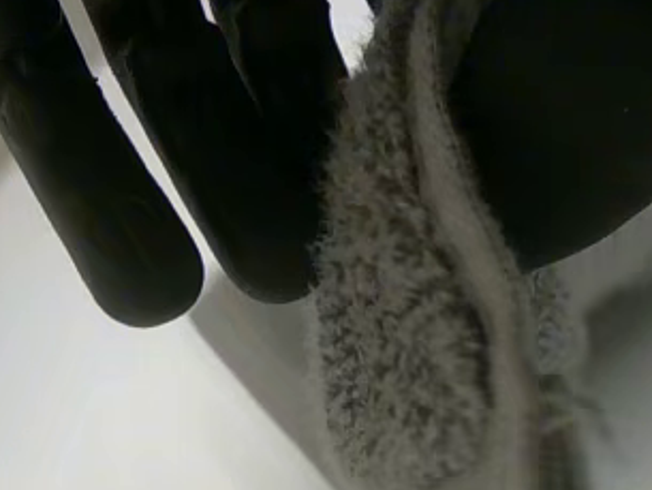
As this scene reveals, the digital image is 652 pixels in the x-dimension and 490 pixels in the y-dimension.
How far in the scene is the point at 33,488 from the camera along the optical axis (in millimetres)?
429

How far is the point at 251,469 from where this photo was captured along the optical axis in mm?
339

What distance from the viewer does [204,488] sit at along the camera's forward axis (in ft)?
1.148

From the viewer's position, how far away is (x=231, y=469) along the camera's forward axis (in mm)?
346
